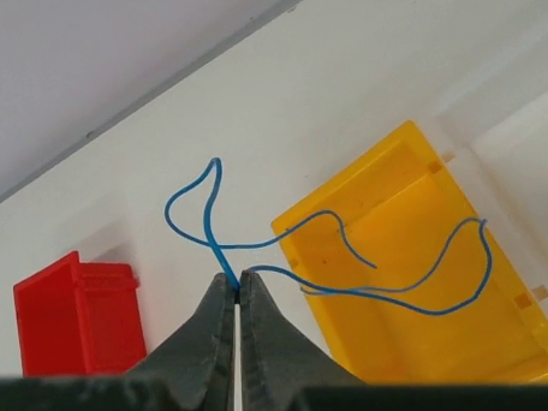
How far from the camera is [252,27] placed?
51.2cm

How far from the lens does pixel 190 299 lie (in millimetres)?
511

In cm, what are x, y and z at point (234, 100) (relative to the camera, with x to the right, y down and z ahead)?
(-4.2, -10.4, 51.0)

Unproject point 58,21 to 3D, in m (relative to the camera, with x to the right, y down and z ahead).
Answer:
(-0.200, -0.170, 0.463)

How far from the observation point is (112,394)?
31 millimetres

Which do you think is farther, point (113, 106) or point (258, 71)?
point (113, 106)

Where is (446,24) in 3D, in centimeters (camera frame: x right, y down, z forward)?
(12.9, -13.8, 40.4)

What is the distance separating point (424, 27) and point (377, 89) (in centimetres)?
5.8

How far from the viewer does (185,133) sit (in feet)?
1.779

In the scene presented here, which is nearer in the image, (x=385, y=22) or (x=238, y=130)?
(x=385, y=22)

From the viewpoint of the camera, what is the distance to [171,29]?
50.8 centimetres

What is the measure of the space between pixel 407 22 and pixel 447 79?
0.061m

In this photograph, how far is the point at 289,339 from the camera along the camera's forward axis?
9.3cm

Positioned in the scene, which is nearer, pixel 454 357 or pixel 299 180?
pixel 454 357

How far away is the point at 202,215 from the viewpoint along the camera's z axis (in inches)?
20.30

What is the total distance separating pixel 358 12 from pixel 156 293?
13.16 inches

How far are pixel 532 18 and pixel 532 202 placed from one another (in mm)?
129

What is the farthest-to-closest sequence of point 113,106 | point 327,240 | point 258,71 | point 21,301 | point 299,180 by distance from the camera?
point 113,106 > point 21,301 > point 258,71 > point 299,180 > point 327,240

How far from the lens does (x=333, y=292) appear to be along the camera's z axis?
0.360m

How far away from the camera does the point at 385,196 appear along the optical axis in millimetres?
394

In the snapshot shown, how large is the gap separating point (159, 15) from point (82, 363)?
385mm

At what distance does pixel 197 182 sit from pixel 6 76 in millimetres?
226

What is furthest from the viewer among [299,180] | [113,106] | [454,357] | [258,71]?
[113,106]
